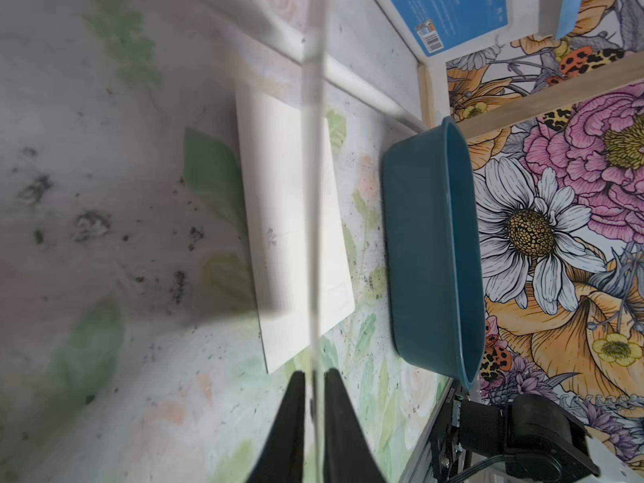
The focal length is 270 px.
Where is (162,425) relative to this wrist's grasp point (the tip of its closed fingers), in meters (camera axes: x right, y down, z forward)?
(-0.060, 0.018, 0.009)

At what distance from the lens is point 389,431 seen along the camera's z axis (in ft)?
0.87

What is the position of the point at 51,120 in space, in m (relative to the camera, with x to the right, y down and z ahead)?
(-0.085, -0.035, 0.083)

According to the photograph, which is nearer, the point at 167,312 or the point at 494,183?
the point at 167,312

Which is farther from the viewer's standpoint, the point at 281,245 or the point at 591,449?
the point at 591,449

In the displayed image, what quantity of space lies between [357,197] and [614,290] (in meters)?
0.64

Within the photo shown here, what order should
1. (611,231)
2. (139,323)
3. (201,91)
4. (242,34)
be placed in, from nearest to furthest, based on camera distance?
(139,323)
(201,91)
(242,34)
(611,231)

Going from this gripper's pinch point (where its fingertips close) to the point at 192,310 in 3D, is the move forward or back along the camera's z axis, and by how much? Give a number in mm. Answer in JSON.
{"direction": "forward", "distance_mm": 20}

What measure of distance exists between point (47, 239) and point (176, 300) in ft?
0.15

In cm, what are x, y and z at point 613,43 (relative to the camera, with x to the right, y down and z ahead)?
(57.3, -36.3, 52.8)

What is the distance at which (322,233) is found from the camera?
19.4 cm

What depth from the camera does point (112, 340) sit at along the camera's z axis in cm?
9.4

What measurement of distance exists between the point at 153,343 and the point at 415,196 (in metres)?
0.22

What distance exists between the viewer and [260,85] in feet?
0.50

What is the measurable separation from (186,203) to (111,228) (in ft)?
0.10

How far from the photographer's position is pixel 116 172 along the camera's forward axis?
9.6 centimetres

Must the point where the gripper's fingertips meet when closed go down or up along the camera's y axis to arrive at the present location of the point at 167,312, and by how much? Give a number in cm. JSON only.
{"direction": "up", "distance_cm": 2.1}

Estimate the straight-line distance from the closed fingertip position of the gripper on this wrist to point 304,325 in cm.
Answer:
7.8

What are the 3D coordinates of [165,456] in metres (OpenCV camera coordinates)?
(-0.061, 0.078, 0.106)

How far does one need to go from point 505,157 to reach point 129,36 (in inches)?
29.52

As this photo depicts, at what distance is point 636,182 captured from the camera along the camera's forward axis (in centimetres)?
52.1

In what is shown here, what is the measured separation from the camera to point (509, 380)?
0.66 m

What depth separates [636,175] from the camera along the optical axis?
520mm

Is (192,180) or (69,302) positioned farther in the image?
(192,180)

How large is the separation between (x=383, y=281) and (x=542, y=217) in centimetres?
55.0

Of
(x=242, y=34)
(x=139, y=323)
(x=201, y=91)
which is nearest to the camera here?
(x=139, y=323)

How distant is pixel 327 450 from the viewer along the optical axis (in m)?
0.07
